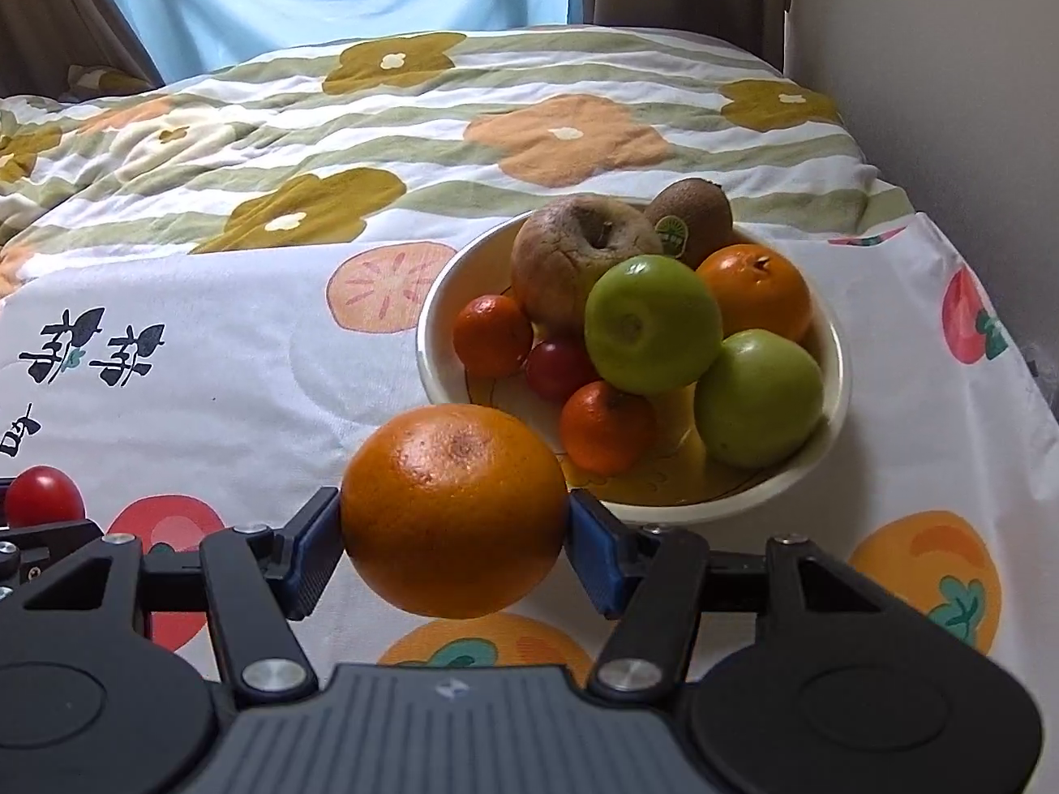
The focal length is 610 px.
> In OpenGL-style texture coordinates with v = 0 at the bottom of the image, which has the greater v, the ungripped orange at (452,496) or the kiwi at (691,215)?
The kiwi.
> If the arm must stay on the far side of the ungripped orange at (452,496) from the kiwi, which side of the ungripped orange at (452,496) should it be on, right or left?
Left.
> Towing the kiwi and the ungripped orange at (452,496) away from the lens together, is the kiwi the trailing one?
No.
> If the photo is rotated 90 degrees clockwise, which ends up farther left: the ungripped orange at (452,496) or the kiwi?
The ungripped orange.
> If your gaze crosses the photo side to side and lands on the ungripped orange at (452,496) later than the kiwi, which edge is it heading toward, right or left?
Left.
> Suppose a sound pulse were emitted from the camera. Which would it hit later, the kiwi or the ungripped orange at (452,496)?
The kiwi.
